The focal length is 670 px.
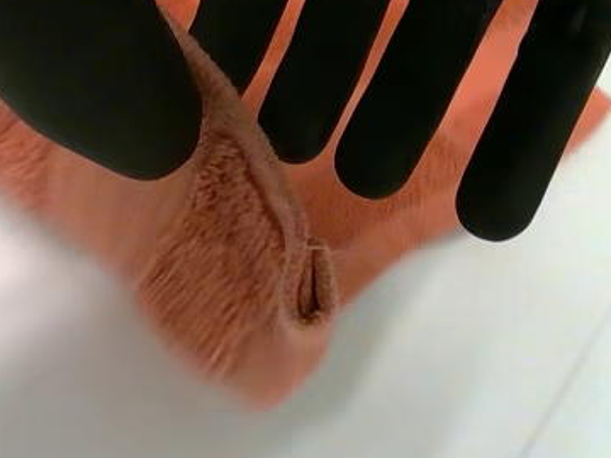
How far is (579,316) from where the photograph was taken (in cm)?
32.2

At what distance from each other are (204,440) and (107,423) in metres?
0.030

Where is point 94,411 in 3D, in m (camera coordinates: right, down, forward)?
(-0.062, 0.054, 0.196)

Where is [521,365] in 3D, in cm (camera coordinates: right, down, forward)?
(9.2, 5.8, 28.9)

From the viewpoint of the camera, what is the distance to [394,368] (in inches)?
9.96

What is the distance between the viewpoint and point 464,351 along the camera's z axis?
27.4cm

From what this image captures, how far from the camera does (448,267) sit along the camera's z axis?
28.2cm

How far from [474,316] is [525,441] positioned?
0.177ft

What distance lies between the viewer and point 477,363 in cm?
27.6

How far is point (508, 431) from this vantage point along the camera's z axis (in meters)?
0.272

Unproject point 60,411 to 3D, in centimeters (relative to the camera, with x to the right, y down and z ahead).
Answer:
(-7.1, 5.3, 19.2)

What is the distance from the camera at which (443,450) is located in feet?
0.829

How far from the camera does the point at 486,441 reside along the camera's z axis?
0.265 m

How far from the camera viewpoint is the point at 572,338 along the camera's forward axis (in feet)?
1.031

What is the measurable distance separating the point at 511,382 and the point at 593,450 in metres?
0.050
